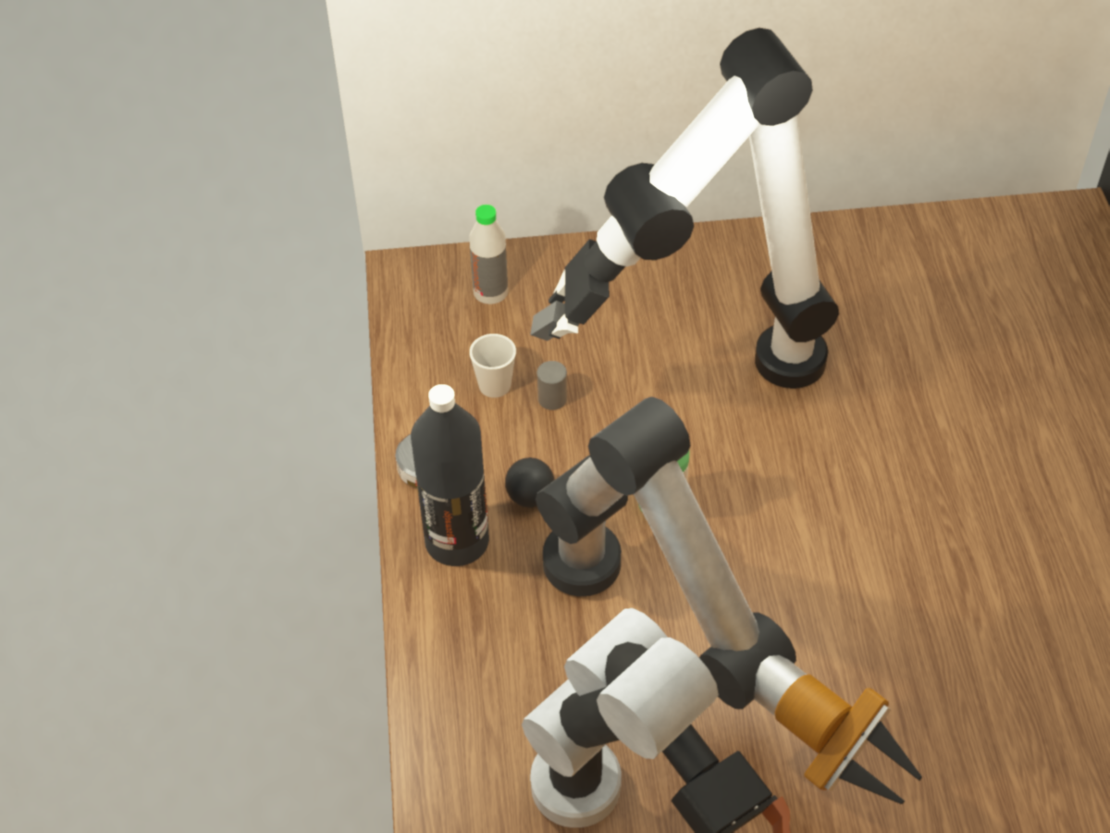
(1) From the block located at (x=547, y=320), how far is the cylinder located at (x=552, y=385) in m? Roughly is fine. Leave out the unit.
Solution: 0.2
(2) The ball located at (x=527, y=480) — depth in m? Roughly is fine. Leave out the unit.
Solution: 2.2
(3) What is the depth value of the cup located at (x=493, y=364) in m? Roughly is fine. Leave out the unit.
Solution: 2.4
(4) Tell me the distance from the viewpoint to the block located at (x=547, y=320). In m, please. Roughly is fine. Leave out the unit.
Solution: 2.1
(5) Work out how far the point at (x=563, y=561) is from the camera's viewpoint. In m, please. Roughly is fine. Leave out the unit.
Solution: 2.2
(6) I'm trying to figure out if the cylinder located at (x=552, y=385) or the point at (x=992, y=175) is closer to the camera. Which?
Solution: cylinder located at (x=552, y=385)
(7) What distance is the point at (x=922, y=573) from the camera at in m? Roughly is fine. Leave out the unit.
Solution: 2.2
